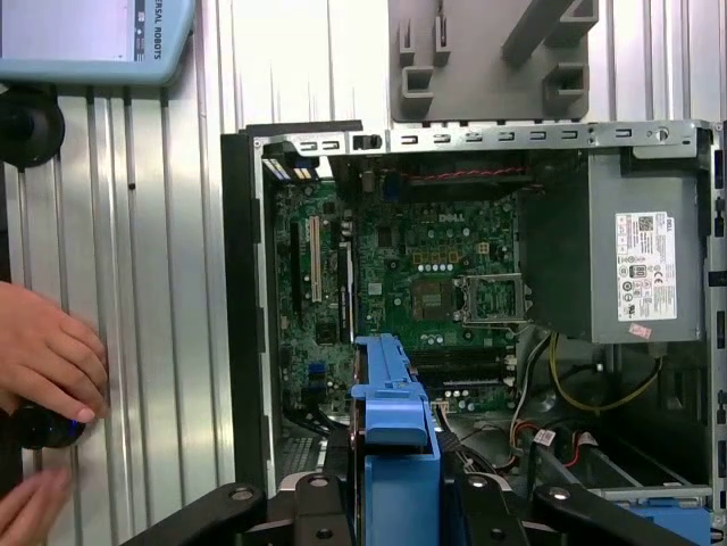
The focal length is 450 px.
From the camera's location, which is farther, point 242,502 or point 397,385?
point 397,385

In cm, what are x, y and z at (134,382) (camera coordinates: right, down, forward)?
(-24.7, 11.2, 48.6)

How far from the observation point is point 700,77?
47.2 centimetres

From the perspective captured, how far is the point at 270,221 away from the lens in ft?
1.14

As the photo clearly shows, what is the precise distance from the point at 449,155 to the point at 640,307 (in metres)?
0.18

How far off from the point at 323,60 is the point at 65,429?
45.7 cm

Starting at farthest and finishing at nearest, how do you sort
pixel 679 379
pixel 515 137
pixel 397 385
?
1. pixel 679 379
2. pixel 515 137
3. pixel 397 385

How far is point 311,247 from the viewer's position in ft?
1.49

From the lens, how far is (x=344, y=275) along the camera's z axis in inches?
16.90

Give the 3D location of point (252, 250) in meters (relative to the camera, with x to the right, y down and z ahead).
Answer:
(-0.074, -0.020, 0.308)

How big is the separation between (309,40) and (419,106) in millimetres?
141

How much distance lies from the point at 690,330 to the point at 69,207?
1.930 ft

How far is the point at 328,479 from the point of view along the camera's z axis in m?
0.11

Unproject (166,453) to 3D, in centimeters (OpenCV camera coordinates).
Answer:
(-21.3, 19.0, 48.9)

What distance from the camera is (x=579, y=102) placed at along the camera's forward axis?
469 millimetres

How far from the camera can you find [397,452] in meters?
0.13

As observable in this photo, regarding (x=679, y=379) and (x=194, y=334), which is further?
(x=194, y=334)

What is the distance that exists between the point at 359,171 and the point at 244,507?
0.35m

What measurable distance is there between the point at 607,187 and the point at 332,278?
0.848ft

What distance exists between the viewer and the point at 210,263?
19.05 inches

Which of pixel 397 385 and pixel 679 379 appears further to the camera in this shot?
pixel 679 379

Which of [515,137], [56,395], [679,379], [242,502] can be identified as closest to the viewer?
[242,502]

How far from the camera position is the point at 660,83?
0.47 meters
